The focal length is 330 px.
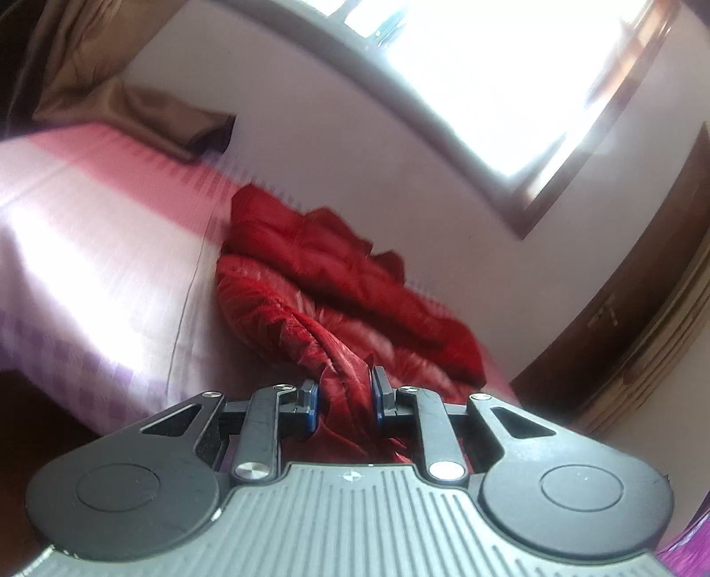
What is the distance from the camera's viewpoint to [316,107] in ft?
2.14

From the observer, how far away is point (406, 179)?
754mm

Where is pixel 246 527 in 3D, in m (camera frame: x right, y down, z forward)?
(-0.017, 0.039, 0.044)

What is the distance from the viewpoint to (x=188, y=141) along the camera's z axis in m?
0.51

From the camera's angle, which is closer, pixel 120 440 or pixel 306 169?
pixel 120 440

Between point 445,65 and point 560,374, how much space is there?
120.3 cm

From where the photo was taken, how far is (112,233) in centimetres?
28.1

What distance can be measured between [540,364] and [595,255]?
456 millimetres

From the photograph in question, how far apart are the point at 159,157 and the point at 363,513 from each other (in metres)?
0.61

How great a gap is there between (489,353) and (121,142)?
1133 mm

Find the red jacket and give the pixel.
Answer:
(337,284)

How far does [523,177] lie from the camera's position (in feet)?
2.77

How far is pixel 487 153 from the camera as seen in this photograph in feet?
2.64

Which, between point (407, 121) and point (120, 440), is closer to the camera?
point (120, 440)

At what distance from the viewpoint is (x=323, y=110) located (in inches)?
25.84

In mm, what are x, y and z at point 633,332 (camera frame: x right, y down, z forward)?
(1316, 162, 1113)

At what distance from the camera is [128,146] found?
429mm

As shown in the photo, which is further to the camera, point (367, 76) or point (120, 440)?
point (367, 76)
